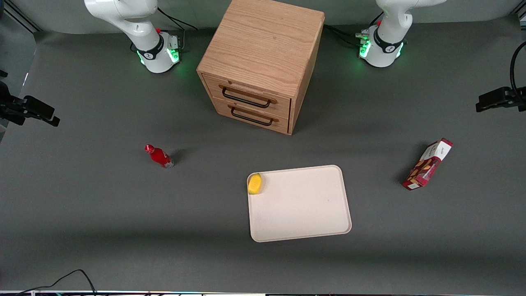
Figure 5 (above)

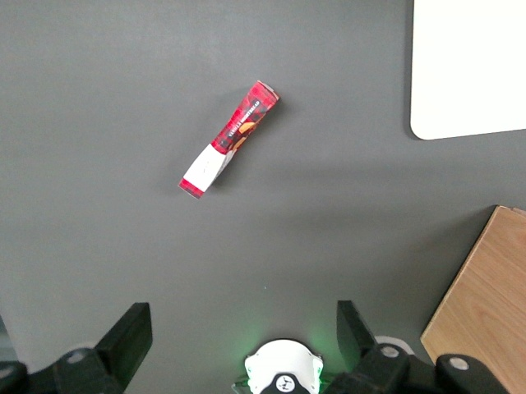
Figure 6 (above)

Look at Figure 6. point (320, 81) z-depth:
554 mm
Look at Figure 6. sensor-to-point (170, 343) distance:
757 mm
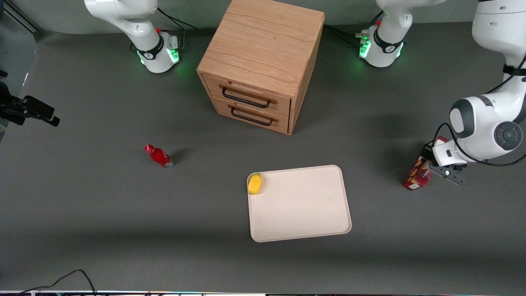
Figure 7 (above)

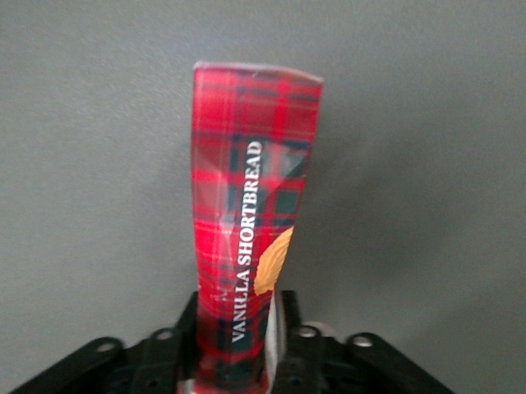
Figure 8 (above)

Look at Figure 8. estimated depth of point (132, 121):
192 mm
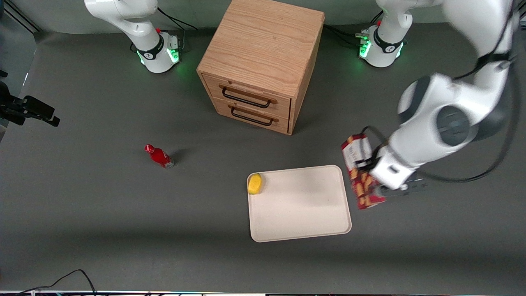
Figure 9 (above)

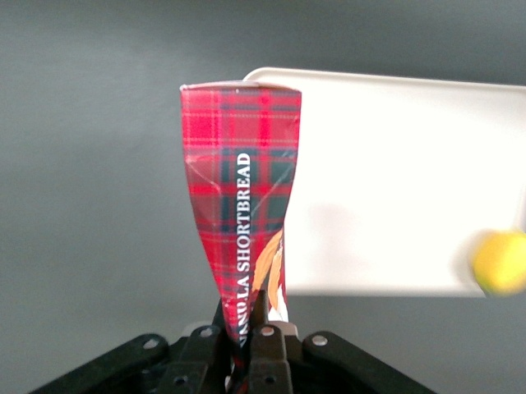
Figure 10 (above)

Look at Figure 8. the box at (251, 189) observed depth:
105 mm
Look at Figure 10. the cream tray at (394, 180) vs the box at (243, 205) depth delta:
299 mm
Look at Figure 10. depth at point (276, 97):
99 mm
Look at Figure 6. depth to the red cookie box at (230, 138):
526 mm
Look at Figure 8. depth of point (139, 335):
229 mm
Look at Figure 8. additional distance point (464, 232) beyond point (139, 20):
43 mm
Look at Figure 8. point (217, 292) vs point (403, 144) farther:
point (403, 144)
